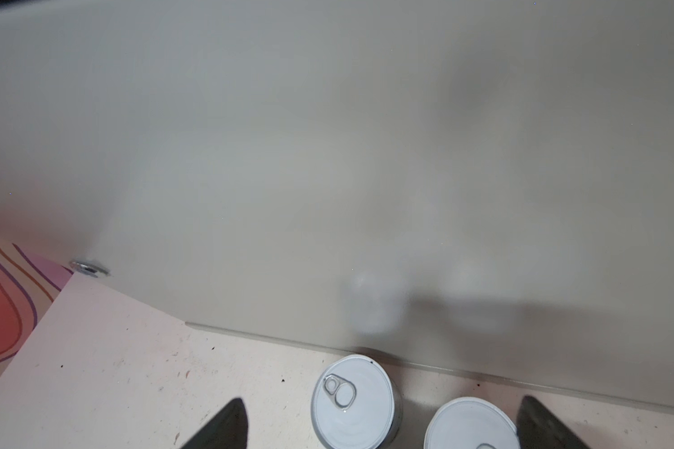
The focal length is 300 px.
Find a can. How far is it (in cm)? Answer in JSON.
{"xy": [357, 414], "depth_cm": 25.8}
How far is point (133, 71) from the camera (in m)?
0.069
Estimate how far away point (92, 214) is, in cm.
14.6
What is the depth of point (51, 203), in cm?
14.4
